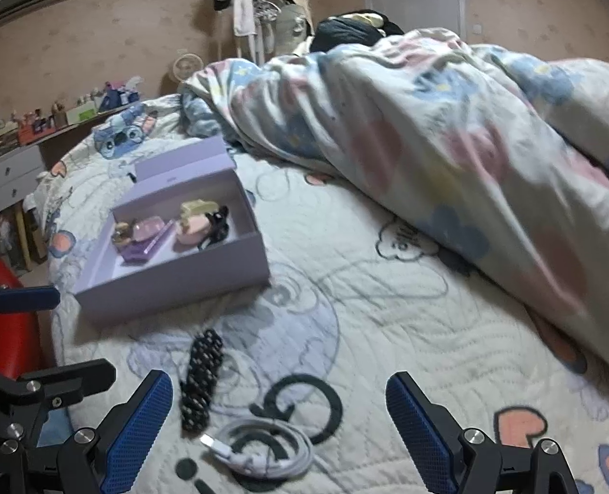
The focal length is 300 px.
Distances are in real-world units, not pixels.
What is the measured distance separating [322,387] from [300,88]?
22.19 inches

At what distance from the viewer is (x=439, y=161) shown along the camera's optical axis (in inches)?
13.31

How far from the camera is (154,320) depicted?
28.9 cm

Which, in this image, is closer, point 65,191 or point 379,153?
point 379,153

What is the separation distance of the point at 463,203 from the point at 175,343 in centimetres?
35.8

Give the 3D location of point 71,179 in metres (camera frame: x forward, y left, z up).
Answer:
(0.631, 0.634, 0.217)

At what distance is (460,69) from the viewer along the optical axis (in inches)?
15.02

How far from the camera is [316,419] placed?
206mm

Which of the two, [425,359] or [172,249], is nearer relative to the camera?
[425,359]

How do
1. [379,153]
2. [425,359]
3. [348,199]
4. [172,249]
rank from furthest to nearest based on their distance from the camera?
[348,199]
[379,153]
[172,249]
[425,359]

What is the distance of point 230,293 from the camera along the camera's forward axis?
314 millimetres

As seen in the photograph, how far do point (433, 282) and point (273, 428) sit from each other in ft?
0.760

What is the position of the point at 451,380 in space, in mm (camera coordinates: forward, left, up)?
(222, -134, -112)

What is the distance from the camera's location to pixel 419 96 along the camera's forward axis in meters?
0.377

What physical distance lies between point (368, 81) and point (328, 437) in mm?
476

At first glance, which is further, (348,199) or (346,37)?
(346,37)

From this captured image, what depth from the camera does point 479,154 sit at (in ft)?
1.011

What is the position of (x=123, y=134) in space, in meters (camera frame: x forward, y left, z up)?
(0.802, 0.575, 0.395)

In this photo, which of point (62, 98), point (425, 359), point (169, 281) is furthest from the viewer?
point (62, 98)

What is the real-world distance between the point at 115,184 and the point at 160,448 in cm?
64.4

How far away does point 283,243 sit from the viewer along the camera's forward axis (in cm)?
38.1

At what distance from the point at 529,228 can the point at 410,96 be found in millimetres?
244

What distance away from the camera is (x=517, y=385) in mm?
202
